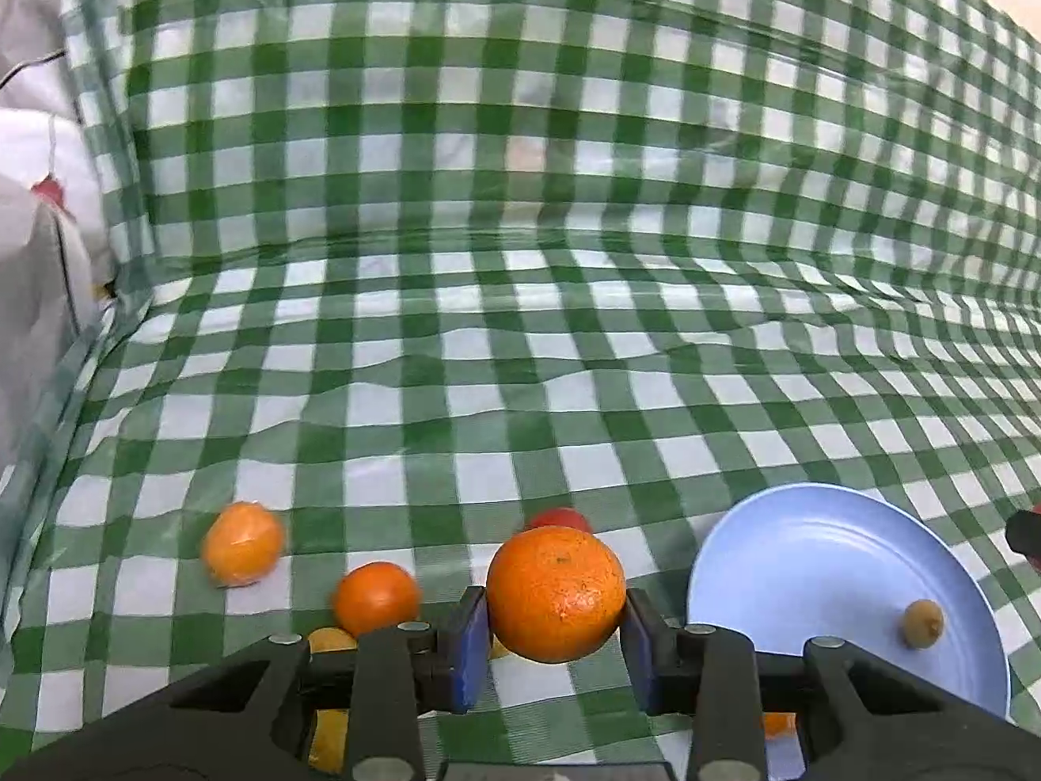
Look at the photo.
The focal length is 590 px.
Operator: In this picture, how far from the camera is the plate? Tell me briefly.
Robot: Measured from the camera, the plate is 31.0cm away.
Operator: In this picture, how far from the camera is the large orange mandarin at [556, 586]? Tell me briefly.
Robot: Measured from the camera, the large orange mandarin at [556, 586] is 13.7cm away.
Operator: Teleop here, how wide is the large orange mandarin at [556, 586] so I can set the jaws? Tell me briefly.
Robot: The large orange mandarin at [556, 586] has a width of 3.4cm.
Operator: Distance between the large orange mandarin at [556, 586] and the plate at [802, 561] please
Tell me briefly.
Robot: distance from the large orange mandarin at [556, 586] to the plate at [802, 561] is roughly 22.3cm
